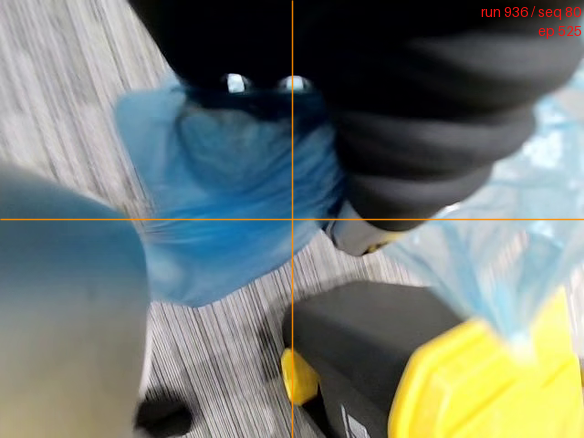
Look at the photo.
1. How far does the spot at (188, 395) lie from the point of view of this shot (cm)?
55 centimeters
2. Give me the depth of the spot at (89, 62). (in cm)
50 centimeters
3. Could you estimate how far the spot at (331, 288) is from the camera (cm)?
67 centimeters
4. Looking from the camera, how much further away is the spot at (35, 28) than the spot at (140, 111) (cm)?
36 centimeters
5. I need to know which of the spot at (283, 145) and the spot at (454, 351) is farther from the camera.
the spot at (454, 351)
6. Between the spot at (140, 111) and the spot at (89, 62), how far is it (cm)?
57 centimeters
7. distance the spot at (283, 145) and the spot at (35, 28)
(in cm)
67 centimeters
